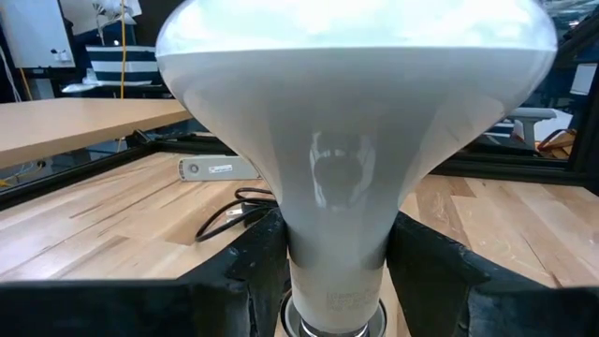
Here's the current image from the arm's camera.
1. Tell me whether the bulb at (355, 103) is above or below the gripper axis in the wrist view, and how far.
Up 4.8 cm.
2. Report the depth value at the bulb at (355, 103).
5.8 cm.
